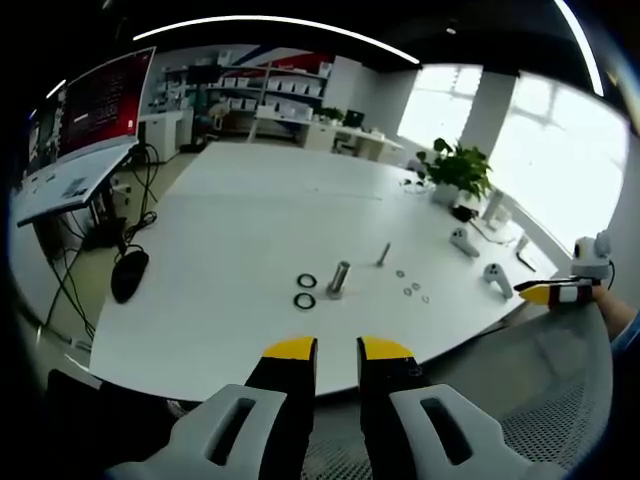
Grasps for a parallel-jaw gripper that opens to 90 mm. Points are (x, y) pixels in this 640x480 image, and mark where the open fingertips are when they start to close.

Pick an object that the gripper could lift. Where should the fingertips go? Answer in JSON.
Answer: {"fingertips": [[332, 266], [348, 290]]}

